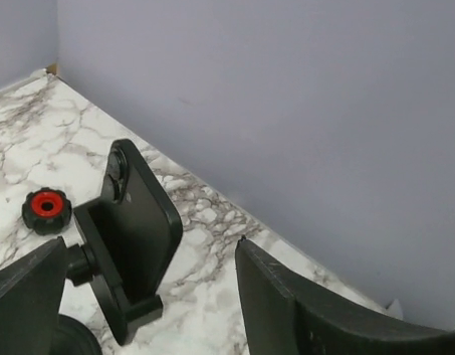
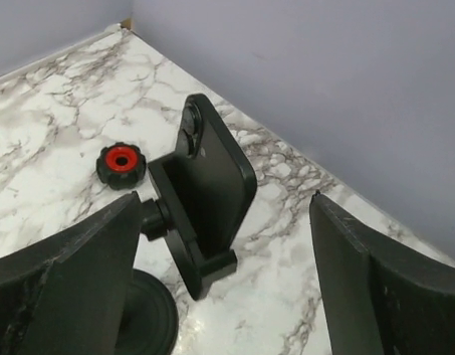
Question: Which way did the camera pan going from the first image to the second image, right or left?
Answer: left

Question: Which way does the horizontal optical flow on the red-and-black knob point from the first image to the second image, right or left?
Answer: right

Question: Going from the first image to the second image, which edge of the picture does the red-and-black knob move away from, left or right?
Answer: left

